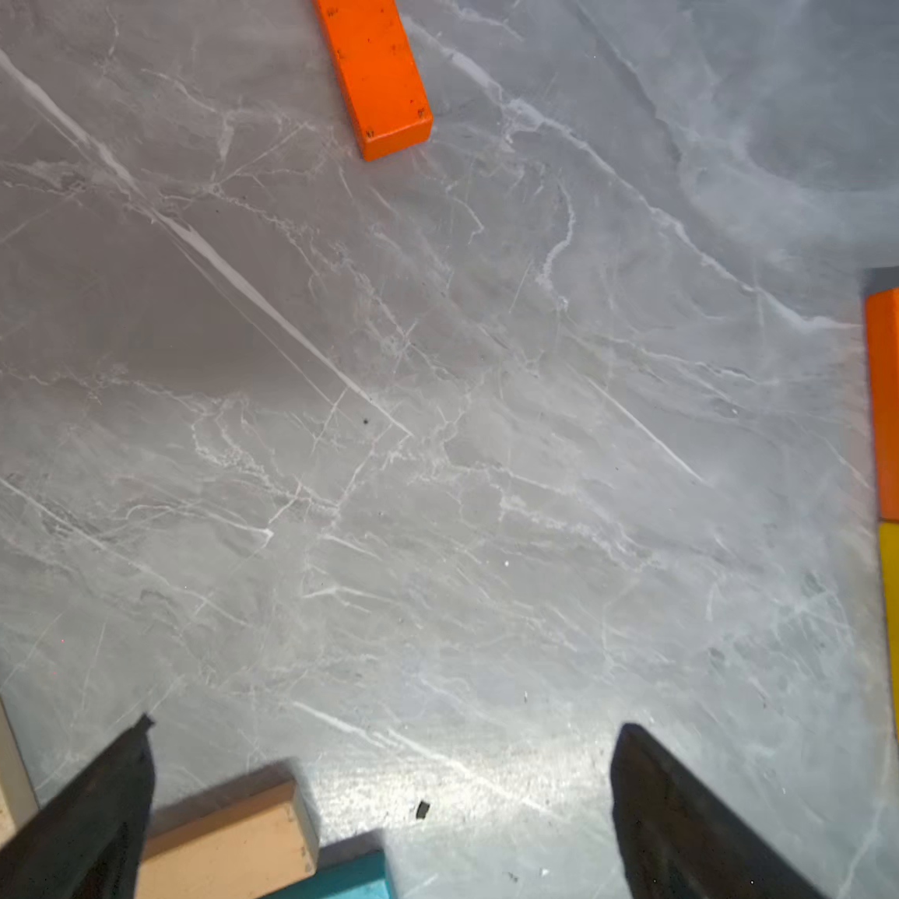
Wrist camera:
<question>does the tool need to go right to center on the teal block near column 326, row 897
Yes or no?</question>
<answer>No</answer>
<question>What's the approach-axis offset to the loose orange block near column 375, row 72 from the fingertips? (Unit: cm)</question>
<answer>18.5 centimetres</answer>
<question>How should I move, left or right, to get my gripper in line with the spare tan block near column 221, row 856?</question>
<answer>Left</answer>
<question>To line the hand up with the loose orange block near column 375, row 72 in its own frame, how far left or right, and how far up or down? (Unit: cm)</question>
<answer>Left by 0.4 centimetres and up by 12.2 centimetres</answer>
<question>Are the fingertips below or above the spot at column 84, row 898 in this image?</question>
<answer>Above</answer>
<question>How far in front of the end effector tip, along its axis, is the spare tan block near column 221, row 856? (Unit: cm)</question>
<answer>5.3 centimetres</answer>
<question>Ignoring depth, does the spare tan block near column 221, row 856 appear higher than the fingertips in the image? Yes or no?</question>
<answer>No</answer>
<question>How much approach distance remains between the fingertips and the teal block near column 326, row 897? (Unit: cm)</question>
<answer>4.7 centimetres</answer>
